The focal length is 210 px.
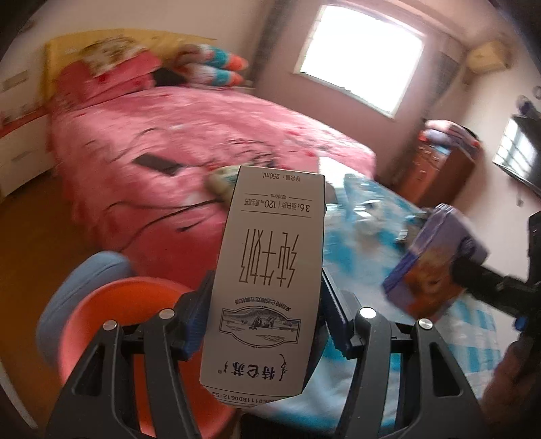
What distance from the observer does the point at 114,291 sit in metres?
0.193

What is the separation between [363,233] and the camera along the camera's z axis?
0.318 metres

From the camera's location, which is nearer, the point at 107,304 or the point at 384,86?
the point at 107,304

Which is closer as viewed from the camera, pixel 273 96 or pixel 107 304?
pixel 107 304

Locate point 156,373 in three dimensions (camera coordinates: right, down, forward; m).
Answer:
(-0.033, 0.045, 0.042)

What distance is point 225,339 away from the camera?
3.39 inches

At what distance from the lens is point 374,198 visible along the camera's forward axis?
1.493ft

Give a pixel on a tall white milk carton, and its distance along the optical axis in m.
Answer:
(266,270), 0.096 m

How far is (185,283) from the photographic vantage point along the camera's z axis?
30.8cm

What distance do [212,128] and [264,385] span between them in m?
0.850

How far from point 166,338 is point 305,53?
3085 mm

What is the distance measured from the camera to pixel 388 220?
0.395 meters

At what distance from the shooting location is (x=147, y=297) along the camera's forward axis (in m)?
0.224

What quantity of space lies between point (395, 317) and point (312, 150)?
2.557ft

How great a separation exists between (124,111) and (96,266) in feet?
3.036

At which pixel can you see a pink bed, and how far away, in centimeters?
[189, 135], 66.2 centimeters

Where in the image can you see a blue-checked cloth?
[473, 324]

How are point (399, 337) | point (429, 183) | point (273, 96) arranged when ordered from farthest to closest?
point (273, 96)
point (429, 183)
point (399, 337)

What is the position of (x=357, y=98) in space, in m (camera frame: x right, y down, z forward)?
(1.132, -1.534, 2.101)

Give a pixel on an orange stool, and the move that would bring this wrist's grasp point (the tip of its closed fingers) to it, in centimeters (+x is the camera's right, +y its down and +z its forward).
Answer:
(121, 313), offset (-19.7, 9.2, 7.9)

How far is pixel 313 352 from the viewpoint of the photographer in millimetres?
86
